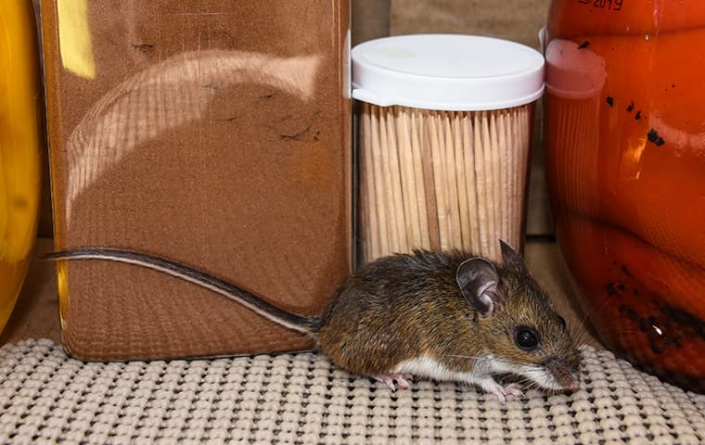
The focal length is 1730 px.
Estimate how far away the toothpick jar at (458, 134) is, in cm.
45.4
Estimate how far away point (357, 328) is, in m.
0.443
